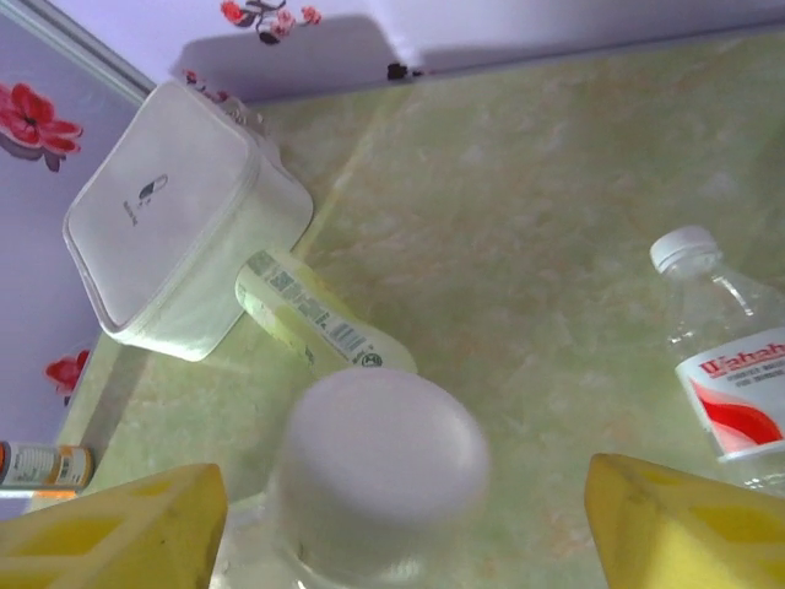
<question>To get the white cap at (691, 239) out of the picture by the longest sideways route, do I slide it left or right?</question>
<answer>Left</answer>
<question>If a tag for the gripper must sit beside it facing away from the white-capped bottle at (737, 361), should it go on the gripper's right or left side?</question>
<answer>Left</answer>
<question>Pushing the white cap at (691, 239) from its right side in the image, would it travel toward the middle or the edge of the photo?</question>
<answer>The middle</answer>
